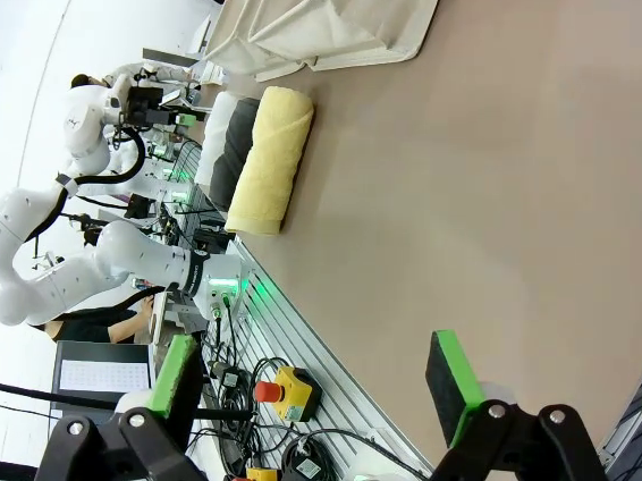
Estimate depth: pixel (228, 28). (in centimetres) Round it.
Its depth is about 82 cm.
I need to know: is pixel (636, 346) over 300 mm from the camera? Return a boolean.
False
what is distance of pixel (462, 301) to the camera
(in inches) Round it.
Roughly 12 in.
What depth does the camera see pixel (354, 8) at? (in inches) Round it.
Pixel (354, 8) sits about 14 in away.
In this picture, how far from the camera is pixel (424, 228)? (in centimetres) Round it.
Roughly 35 cm from the viewpoint.
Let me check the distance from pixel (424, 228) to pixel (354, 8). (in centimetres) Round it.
Straight line: 22 cm.
